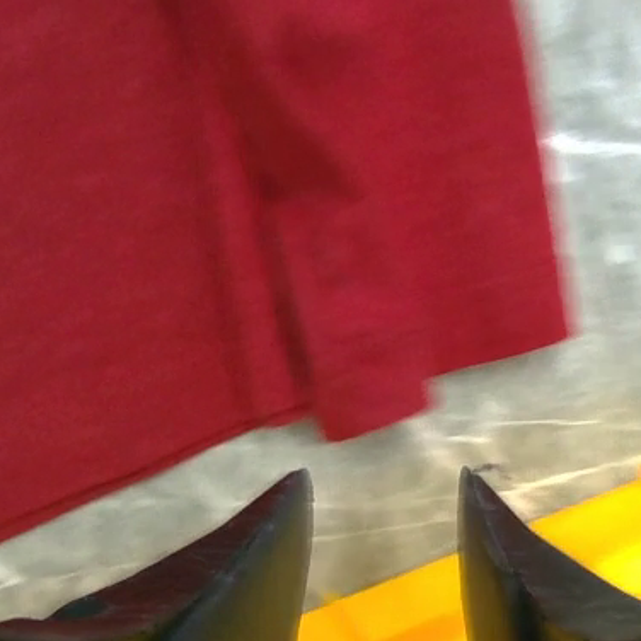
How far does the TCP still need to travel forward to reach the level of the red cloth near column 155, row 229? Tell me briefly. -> Around 6.4 centimeters to go.
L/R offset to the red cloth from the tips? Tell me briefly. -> About 6.0 centimeters left.
